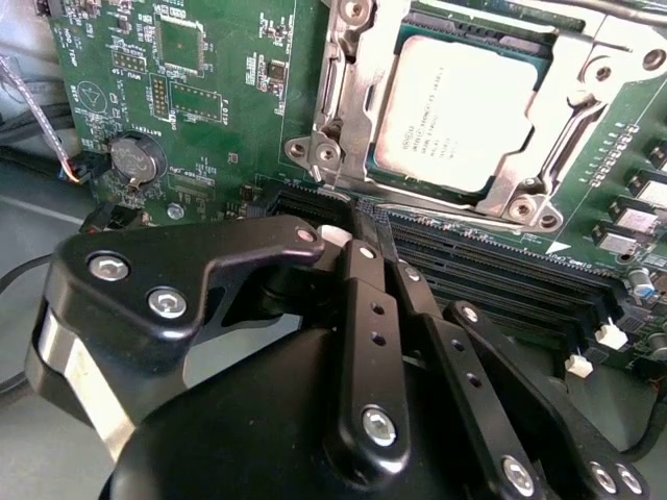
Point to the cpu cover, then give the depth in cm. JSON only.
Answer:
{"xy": [542, 172], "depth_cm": 13.0}

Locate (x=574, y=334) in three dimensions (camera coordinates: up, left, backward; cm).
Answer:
(-3.5, -9.8, -16.5)

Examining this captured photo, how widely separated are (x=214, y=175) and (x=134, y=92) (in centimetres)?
4.2

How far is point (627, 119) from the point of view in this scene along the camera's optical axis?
0.393ft

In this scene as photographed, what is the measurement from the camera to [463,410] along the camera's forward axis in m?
0.07

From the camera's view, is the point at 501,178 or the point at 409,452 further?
the point at 501,178

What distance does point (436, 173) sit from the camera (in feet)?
0.45

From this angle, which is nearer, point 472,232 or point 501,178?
point 501,178

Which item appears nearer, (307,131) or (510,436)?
(510,436)

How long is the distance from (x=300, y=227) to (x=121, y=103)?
97mm

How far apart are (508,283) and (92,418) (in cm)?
14.7

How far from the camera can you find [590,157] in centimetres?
12.9

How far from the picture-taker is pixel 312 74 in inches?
5.26

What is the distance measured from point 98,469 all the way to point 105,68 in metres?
0.14

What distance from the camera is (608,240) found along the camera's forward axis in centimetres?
13.7

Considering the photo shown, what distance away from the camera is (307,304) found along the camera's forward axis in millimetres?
114

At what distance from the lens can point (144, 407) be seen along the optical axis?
6.3cm

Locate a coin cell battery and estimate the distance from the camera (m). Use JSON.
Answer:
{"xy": [137, 158], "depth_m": 0.165}

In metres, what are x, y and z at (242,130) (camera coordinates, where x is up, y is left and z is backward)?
(0.043, 0.033, -0.153)
